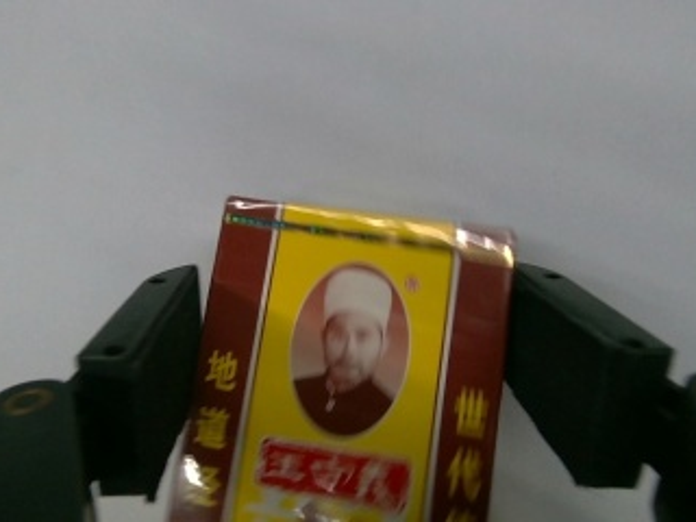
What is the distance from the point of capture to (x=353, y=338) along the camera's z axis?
0.269 feet

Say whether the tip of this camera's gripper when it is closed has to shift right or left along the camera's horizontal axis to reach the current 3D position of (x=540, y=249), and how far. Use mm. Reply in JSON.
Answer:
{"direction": "right", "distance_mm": 47}

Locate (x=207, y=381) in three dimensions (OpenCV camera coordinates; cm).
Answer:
(-2.5, 2.1, 8.2)

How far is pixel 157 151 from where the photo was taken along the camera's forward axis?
127mm

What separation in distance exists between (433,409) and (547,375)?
0.77 inches

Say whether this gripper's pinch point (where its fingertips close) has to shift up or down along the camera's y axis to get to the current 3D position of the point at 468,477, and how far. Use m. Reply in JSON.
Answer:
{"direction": "down", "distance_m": 0.029}

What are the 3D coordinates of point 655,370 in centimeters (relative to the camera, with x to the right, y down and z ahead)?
(4.1, 1.5, 6.7)

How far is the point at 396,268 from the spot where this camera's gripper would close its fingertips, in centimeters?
3.1

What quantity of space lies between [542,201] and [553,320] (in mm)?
52

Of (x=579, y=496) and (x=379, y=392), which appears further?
(x=579, y=496)

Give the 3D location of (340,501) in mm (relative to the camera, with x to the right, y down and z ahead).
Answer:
(-1, 40, 79)

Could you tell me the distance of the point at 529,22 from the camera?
0.420 ft

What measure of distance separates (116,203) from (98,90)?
0.04 m

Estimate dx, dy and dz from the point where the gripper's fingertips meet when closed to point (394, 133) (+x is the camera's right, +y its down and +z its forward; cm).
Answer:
(1.2, -4.0, 1.2)

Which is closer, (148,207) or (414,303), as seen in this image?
(414,303)

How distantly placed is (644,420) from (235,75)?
0.12m

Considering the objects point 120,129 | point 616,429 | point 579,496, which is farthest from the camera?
point 120,129

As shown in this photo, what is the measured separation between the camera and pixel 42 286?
12.4 centimetres

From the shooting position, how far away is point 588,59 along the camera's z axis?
0.412ft

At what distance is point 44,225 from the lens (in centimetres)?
12.7

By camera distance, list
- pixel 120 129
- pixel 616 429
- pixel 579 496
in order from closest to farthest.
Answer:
pixel 616 429 < pixel 579 496 < pixel 120 129

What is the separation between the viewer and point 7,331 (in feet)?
0.41

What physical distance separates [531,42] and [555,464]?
0.10 meters

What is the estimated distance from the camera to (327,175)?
12.4cm

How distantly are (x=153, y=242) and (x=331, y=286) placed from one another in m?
0.07

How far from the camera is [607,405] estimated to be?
6.8 centimetres

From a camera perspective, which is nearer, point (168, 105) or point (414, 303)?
point (414, 303)
